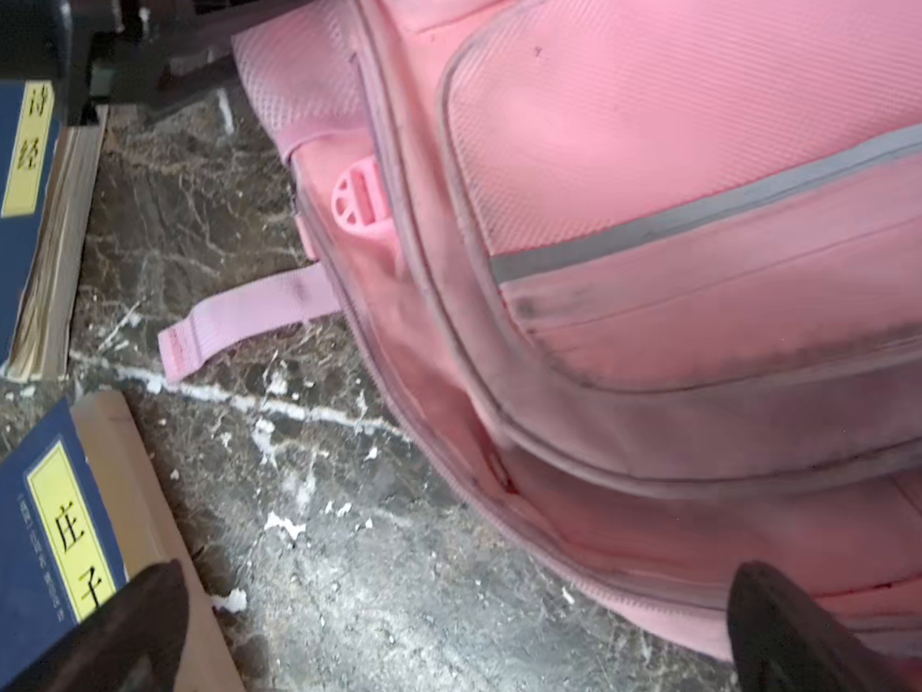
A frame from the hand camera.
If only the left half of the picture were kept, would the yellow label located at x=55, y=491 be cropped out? no
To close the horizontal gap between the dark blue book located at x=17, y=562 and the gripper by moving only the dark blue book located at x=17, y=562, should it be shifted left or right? right
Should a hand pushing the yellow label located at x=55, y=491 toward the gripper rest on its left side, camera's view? yes
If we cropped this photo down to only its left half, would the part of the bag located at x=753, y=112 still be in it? no
